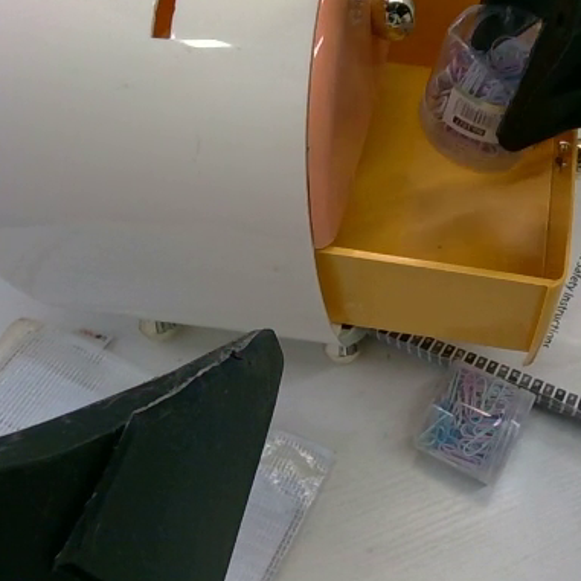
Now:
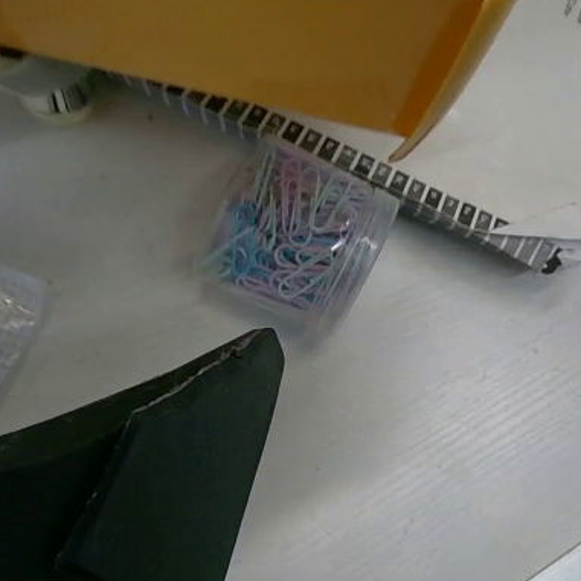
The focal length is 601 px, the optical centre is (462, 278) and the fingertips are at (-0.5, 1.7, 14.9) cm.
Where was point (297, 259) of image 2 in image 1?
[473, 432]
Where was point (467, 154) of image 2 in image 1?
out of view
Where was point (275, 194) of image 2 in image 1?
[460, 394]
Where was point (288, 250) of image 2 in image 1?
[469, 427]
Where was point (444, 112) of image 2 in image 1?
[546, 338]
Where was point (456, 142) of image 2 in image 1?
[575, 358]
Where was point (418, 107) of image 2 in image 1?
[531, 337]
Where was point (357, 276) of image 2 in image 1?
[509, 442]
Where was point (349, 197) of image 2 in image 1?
[504, 394]
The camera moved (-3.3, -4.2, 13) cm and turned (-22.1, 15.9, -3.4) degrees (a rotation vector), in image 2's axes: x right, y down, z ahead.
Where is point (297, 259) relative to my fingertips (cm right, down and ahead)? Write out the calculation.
In image 1: (473, 432)
Lens distortion: small
Without the rotation = (473, 432) rotated by (22.1, -15.9, 3.4) degrees = (300, 192)
Shift in y = 192 - 259 = -67 px
Pixels from centre = 192 - 278 = -86 px
Depth = (focal length * move down - pixels from centre * move ahead) / shift = (601 * (-4.2) - (-86) * 13) / (-67) = (-2524.2 - (-1118)) / (-67) = -1406.2 / (-67) = 21.0 cm
Right of the camera = (x - centre x) * depth / focal length = (297 - 462) * 21.0 / 601 = -5.8 cm
Down from the camera = (y - centre y) * depth / focal length = (259 - 278) * 21.0 / 601 = -0.7 cm
Offset = (right, down, depth) - fingertips = (-5.8, -0.7, 21.0) - (-0.5, 1.7, 14.9) = (-5.3, -2.4, 6.1) cm
Is that point where the fingertips would close? no
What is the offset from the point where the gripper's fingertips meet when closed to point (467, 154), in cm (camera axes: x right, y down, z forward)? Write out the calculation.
In image 1: out of view, so can't triangulate
Estimated depth ~ 26.3 cm
Right of the camera = (x - centre x) * depth / focal length = (467 - 462) * 26.3 / 601 = 0.2 cm
Down from the camera = (y - centre y) * depth / focal length = (154 - 278) * 26.3 / 601 = -5.4 cm
Offset = (right, down, depth) - fingertips = (0.2, -5.4, 26.3) - (-0.5, 1.7, 14.9) = (0.7, -7.1, 11.4) cm
Is that point where the fingertips would close? no
